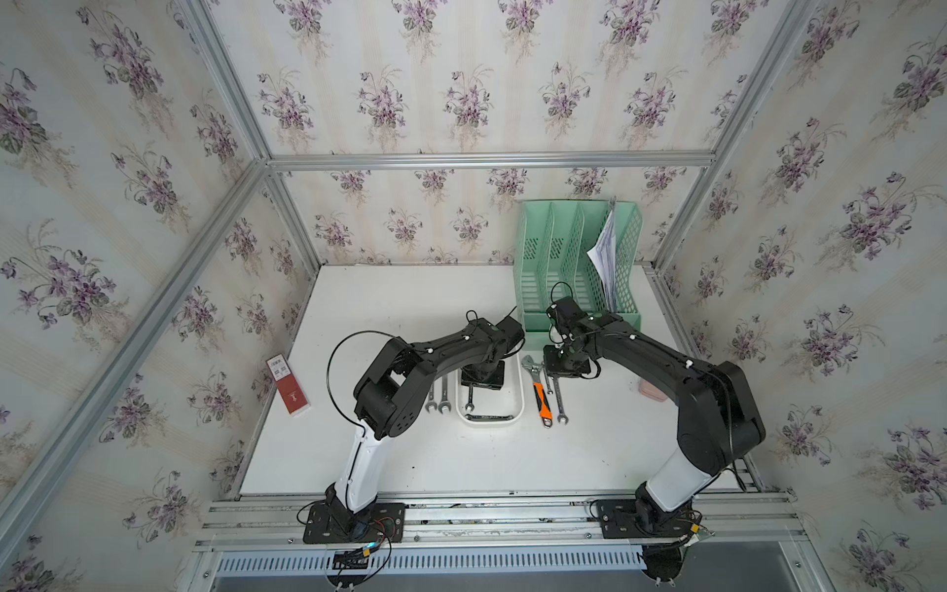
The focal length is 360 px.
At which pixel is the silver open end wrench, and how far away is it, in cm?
(562, 416), 89.4 cm
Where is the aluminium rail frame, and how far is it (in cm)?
(443, 531), 74.1 cm
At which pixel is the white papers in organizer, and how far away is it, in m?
(603, 252), 0.883 m
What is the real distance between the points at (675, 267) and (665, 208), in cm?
21.6
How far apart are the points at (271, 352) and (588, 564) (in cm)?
91.4
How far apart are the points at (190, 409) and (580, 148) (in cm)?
110.4
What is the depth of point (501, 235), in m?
1.179
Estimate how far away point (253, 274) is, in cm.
94.4
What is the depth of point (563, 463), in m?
0.828
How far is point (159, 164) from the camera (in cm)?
66.2
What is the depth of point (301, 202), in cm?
108.2
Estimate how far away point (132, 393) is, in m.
0.607
